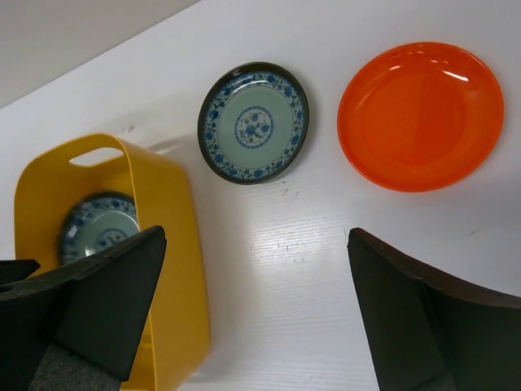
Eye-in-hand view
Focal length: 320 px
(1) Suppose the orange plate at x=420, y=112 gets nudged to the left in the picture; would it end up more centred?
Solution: Yes.
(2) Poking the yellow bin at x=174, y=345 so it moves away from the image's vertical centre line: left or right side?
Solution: Right.
